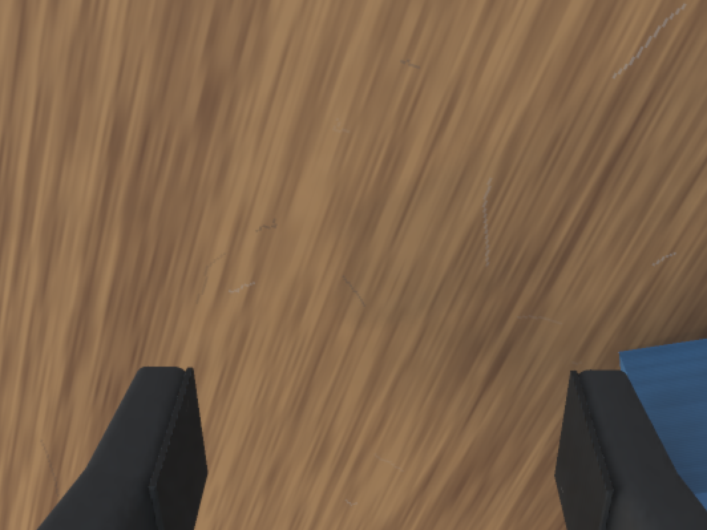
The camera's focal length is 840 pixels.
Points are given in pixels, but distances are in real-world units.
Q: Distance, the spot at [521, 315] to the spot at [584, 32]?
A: 0.055 m
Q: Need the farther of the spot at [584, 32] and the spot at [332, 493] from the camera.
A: the spot at [332, 493]
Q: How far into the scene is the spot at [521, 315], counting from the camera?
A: 0.159 m
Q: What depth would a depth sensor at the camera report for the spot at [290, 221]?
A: 0.151 m
